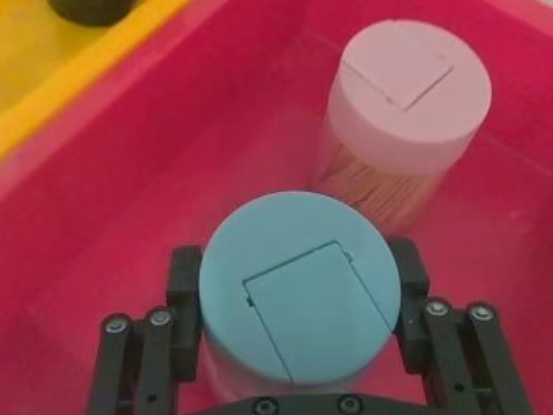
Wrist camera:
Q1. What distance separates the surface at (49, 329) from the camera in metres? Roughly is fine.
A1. 0.23 metres

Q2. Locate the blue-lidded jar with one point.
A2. (299, 299)

